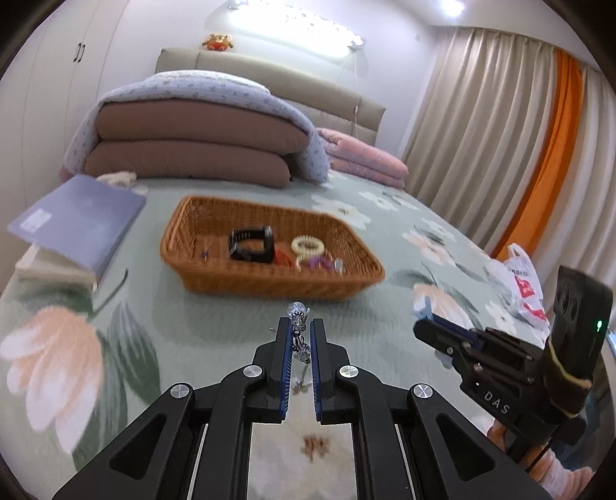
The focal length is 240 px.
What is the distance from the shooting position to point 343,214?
0.660m

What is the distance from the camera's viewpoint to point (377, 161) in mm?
1330

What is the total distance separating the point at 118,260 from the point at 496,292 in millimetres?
969

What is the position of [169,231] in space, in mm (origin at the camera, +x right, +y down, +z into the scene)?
(-154, -37, 242)

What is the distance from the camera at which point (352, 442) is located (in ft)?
0.564

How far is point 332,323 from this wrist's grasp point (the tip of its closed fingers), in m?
0.177

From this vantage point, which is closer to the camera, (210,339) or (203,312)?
(210,339)

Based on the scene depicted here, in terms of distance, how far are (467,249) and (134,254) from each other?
3.790ft

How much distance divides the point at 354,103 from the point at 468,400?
6.651ft

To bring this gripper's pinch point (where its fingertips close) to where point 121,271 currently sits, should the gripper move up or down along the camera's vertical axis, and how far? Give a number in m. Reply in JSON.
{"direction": "up", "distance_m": 0.024}

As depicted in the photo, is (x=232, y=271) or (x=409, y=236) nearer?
(x=232, y=271)

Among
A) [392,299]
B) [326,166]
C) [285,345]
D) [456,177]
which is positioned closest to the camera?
[285,345]

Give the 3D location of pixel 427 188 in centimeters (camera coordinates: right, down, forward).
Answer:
(112.2, -67.5, 186.4)

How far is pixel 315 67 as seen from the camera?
56.54 inches

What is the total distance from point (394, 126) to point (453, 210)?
106.4cm

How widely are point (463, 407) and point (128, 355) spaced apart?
1.320 ft

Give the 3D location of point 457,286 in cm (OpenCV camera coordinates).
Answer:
(40.1, 5.9, 52.3)

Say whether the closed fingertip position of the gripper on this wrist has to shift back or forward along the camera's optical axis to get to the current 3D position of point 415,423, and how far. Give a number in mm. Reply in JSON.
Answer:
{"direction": "back", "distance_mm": 80}

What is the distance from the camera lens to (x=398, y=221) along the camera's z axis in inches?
31.68

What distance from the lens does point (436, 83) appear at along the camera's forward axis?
1.558 meters

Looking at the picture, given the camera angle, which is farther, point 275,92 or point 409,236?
point 275,92

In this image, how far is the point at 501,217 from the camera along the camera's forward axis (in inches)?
50.61

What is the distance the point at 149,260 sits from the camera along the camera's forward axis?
0.281m

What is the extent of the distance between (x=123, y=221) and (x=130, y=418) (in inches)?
12.09

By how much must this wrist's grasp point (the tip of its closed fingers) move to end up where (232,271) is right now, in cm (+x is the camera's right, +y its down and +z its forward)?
(-6.9, -2.7, 9.5)

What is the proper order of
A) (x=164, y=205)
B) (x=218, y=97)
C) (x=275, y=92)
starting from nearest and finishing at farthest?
(x=164, y=205)
(x=218, y=97)
(x=275, y=92)

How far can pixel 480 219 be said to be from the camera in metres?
1.453
